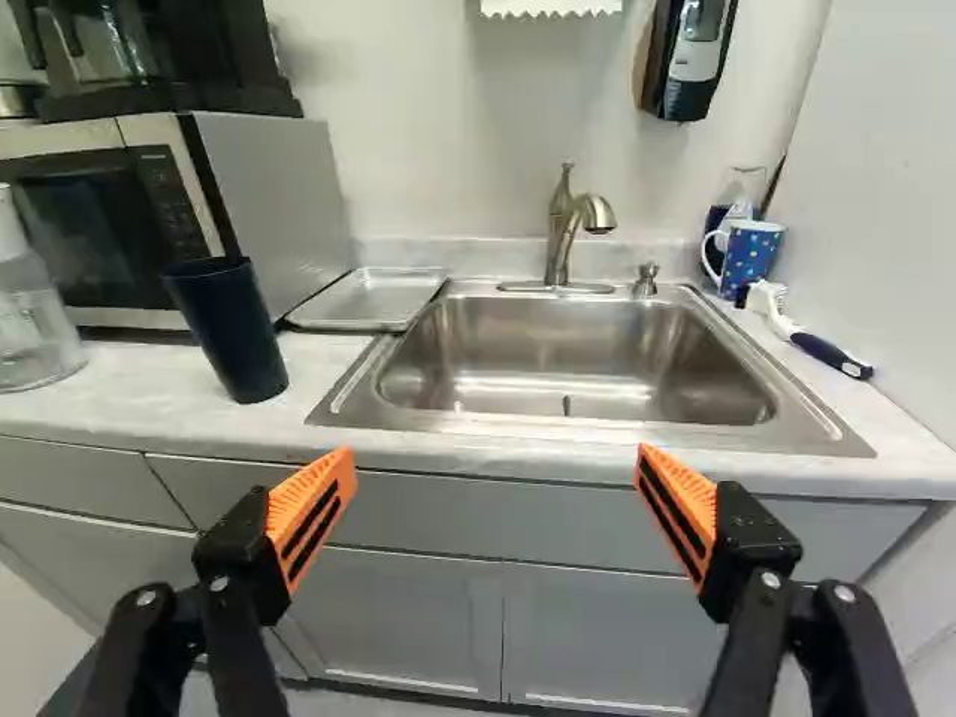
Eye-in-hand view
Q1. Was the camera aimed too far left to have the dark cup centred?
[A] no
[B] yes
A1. [A] no

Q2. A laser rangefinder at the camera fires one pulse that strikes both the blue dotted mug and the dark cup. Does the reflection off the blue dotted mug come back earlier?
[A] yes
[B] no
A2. [B] no

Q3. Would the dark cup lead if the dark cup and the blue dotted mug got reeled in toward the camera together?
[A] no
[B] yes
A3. [B] yes

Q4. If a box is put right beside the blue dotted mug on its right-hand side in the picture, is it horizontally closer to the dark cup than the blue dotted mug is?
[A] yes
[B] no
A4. [B] no

